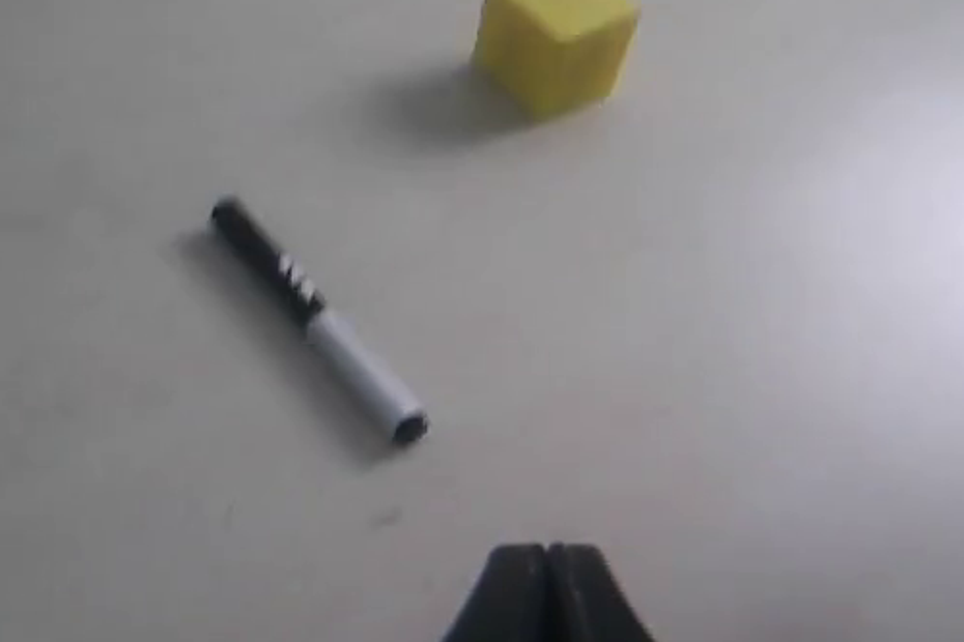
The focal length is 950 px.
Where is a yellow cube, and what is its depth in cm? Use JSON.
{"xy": [555, 20], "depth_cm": 48.4}
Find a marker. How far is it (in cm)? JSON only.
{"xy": [375, 385], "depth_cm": 39.0}
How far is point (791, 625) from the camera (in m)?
0.382
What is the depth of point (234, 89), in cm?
48.6
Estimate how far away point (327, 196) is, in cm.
45.9
